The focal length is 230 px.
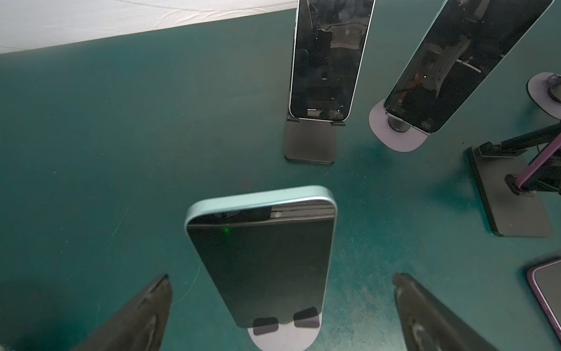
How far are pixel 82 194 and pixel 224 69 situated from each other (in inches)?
10.07

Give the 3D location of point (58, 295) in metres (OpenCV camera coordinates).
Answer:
(-0.244, 0.122, 0.261)

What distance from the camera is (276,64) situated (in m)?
0.37

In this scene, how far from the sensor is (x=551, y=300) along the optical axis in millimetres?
258

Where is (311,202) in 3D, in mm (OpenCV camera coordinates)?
(14, 11, 102)

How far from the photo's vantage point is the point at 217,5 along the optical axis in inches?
15.38

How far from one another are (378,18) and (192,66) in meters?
0.35

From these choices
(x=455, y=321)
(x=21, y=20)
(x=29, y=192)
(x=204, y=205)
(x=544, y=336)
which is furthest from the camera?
(x=21, y=20)

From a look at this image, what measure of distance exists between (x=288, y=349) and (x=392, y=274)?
137 millimetres

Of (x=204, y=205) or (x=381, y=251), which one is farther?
(x=381, y=251)

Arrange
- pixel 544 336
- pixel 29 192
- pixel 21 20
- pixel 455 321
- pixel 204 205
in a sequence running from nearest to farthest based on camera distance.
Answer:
pixel 455 321, pixel 204 205, pixel 544 336, pixel 29 192, pixel 21 20

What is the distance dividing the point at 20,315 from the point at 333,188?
372mm

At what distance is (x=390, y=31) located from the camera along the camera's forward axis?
0.40m

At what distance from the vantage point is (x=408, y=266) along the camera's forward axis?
10.78 inches

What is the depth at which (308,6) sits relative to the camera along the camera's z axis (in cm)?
20.7

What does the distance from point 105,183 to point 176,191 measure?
94mm

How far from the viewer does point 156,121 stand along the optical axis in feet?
1.09

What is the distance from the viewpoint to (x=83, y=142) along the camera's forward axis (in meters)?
0.32

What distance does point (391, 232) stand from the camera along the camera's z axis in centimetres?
28.6

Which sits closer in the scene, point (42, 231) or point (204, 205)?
point (204, 205)

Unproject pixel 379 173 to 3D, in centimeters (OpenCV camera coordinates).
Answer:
(13.4, -0.3, 31.0)

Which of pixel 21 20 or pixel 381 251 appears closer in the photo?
pixel 381 251

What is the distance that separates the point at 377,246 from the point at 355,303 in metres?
0.06
